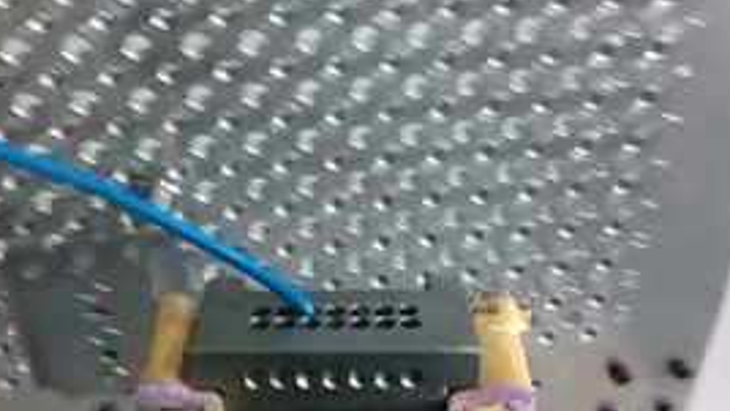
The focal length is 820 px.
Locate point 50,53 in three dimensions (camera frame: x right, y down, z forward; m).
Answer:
(-0.107, -0.052, 0.275)

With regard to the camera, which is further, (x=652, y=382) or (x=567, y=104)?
(x=652, y=382)

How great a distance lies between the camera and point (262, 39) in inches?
11.24

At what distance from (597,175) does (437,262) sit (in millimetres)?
74

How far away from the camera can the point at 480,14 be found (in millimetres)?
293

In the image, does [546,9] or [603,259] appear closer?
[546,9]

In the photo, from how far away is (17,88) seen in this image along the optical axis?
280mm

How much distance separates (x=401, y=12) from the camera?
0.288 m

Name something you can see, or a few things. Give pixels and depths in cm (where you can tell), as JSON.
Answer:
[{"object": "black connector block", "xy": [333, 357]}, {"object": "blue cable", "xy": [20, 159]}, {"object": "grey metal bracket", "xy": [66, 325], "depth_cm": 33.5}]

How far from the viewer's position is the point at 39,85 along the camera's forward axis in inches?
11.05

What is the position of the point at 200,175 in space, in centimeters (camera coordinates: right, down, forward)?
(-6.3, -1.1, 30.9)

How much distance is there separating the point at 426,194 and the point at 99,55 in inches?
5.33

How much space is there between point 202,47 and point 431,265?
13.5 cm

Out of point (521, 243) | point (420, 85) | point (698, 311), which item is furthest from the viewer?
point (698, 311)

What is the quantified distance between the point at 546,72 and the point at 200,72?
12.8 cm

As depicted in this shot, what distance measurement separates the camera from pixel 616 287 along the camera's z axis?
0.372m

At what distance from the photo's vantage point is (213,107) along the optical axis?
295mm

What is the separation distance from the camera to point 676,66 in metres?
0.315
